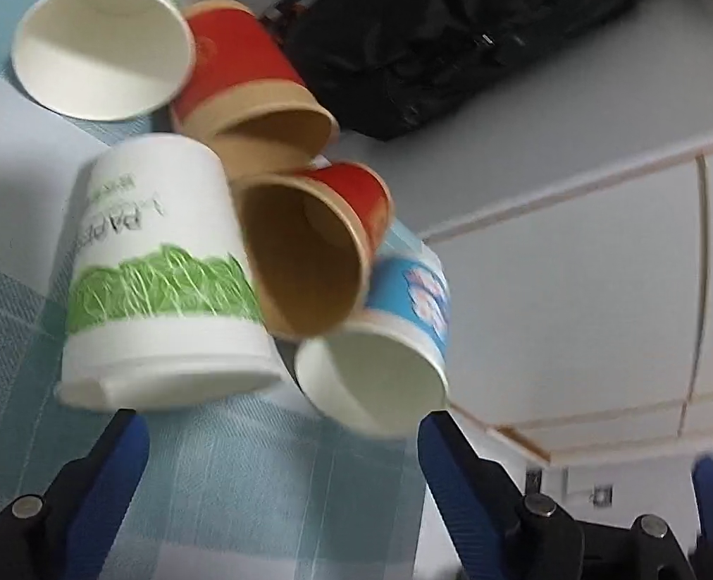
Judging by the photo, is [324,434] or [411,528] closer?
[324,434]

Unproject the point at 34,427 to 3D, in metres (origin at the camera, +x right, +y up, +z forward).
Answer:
(-0.110, -0.048, 0.115)

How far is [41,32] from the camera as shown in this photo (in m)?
0.117

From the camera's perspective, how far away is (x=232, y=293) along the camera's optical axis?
12.3 cm

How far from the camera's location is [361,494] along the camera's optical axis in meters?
0.236

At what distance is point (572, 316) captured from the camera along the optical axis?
0.549 meters

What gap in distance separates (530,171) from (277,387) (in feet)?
0.977

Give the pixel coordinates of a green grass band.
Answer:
(163, 280)

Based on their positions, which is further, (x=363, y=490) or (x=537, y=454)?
(x=537, y=454)

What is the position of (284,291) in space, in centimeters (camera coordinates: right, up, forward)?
(-3.3, 0.0, 19.9)

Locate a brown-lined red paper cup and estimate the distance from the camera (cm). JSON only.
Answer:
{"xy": [318, 245], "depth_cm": 20.8}

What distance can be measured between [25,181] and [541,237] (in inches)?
17.21

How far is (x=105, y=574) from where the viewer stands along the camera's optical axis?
117 millimetres

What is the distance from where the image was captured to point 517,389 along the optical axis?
2.711ft

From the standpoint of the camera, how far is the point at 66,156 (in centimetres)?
14.7

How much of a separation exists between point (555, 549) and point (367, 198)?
16.9 centimetres

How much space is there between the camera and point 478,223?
421 mm

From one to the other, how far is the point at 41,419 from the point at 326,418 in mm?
147

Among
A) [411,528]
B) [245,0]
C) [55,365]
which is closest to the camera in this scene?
[55,365]
